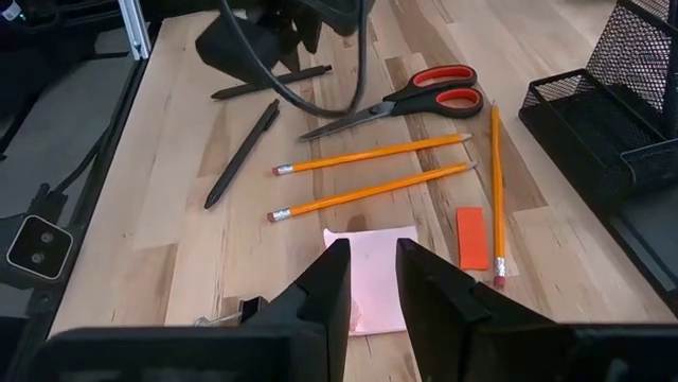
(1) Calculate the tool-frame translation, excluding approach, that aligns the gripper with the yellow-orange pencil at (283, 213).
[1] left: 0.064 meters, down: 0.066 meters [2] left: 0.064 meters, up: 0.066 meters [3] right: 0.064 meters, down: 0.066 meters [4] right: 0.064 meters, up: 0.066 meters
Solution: [1]
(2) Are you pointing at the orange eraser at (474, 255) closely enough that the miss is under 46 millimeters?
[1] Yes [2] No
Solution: [2]
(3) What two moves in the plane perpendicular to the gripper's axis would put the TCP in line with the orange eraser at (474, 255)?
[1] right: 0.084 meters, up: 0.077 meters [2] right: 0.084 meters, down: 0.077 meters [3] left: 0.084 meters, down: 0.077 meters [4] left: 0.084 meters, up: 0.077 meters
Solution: [2]
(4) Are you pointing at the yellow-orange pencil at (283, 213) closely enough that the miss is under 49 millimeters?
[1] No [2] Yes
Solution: [1]
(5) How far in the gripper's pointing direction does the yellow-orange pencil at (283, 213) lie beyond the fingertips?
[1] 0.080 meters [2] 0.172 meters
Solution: [2]
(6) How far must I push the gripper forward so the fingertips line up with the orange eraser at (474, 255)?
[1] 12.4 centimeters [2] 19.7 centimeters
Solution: [1]
